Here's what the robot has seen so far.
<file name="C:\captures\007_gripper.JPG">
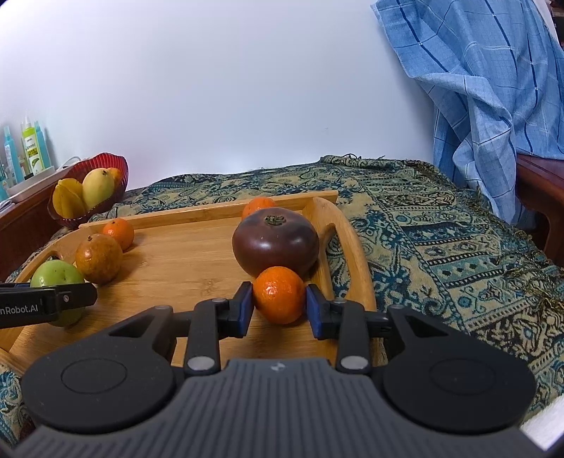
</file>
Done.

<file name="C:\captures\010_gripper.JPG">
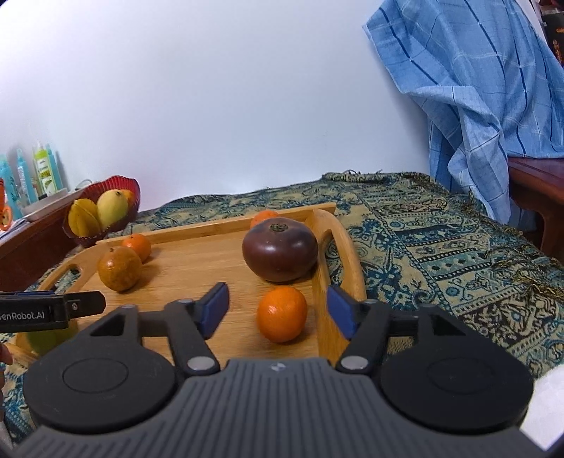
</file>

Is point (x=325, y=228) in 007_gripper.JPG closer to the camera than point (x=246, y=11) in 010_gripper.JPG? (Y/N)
Y
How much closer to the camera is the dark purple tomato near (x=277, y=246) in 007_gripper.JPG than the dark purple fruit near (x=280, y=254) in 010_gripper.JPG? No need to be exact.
29 mm
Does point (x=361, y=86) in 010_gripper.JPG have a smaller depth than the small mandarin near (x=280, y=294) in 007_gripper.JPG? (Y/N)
N
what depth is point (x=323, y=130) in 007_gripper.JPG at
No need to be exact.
602 mm
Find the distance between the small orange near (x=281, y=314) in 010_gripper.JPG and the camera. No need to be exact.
149 mm
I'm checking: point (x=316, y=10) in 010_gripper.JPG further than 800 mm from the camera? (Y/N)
N
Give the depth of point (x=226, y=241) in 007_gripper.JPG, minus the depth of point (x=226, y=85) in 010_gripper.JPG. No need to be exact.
-333 mm
